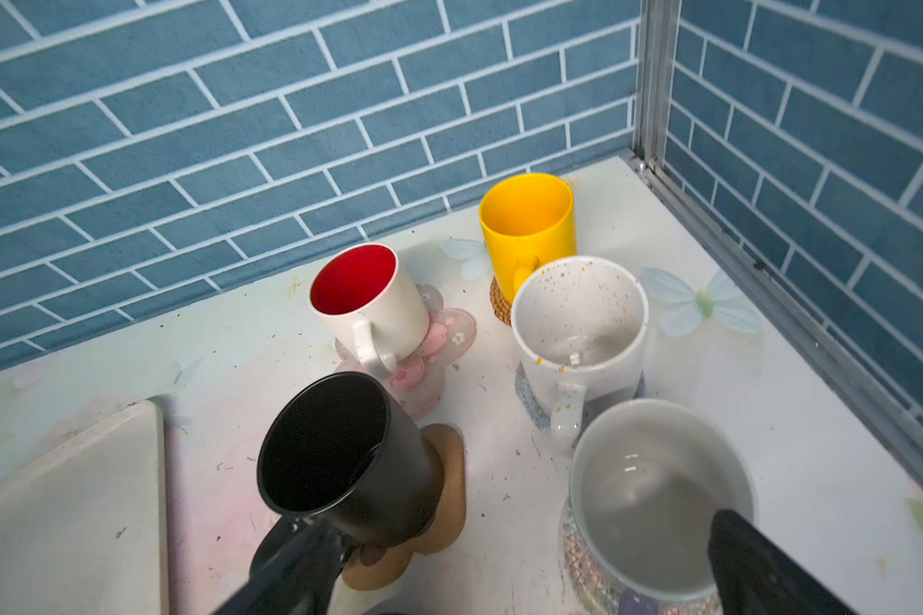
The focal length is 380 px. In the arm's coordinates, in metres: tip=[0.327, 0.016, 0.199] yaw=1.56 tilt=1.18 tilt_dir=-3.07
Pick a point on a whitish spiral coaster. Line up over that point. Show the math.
Whitish spiral coaster: at (578, 563)
Going straight down, the gripper lands at: (573, 609)
Error right in the image: about 0.006 m
Error up in the image: about 0.022 m
Image right, in the arm's axes = (cos(yaw), sin(yaw)) = (cos(1.56), sin(1.56)) = (0.011, 1.000)
Image up, in the arm's axes = (-sin(yaw), cos(yaw)) = (-1.000, 0.011)
Move = error right * image right + error up * image up = 0.006 * (0.011, 1.000) + 0.022 * (-1.000, 0.011) = (-0.022, 0.006) m
Goal = tip + move = (0.327, 0.016) + (-0.022, 0.006) = (0.305, 0.022) m
Distance to move = sqrt((-0.022)^2 + 0.006^2) = 0.023 m
Lined up to begin with (within 0.02 m)? 0.023 >= 0.02, so no
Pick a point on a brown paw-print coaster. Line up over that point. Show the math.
Brown paw-print coaster: at (450, 492)
Going straight down, the gripper lands at: (573, 609)
Error right in the image: about -0.087 m
Error up in the image: about 0.067 m
Image right, in the arm's axes = (cos(yaw), sin(yaw)) = (cos(1.56), sin(1.56)) = (0.011, 1.000)
Image up, in the arm's axes = (-sin(yaw), cos(yaw)) = (-1.000, 0.011)
Move = error right * image right + error up * image up = -0.087 * (0.011, 1.000) + 0.067 * (-1.000, 0.011) = (-0.068, -0.086) m
Goal = tip + move = (0.327, 0.016) + (-0.068, -0.086) = (0.259, -0.070) m
Distance to move = sqrt((-0.068)^2 + (-0.086)^2) = 0.110 m
Lined up to begin with (within 0.02 m)? 0.110 >= 0.02, so no
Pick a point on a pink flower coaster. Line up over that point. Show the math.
Pink flower coaster: at (438, 338)
Going straight down, the gripper lands at: (573, 609)
Error right in the image: about -0.117 m
Error up in the image: about 0.209 m
Image right, in the arm's axes = (cos(yaw), sin(yaw)) = (cos(1.56), sin(1.56)) = (0.011, 1.000)
Image up, in the arm's axes = (-sin(yaw), cos(yaw)) = (-1.000, 0.011)
Move = error right * image right + error up * image up = -0.117 * (0.011, 1.000) + 0.209 * (-1.000, 0.011) = (-0.210, -0.115) m
Goal = tip + move = (0.327, 0.016) + (-0.210, -0.115) = (0.117, -0.099) m
Distance to move = sqrt((-0.210)^2 + (-0.115)^2) = 0.239 m
Lined up to begin with (within 0.02 m)? 0.239 >= 0.02, so no
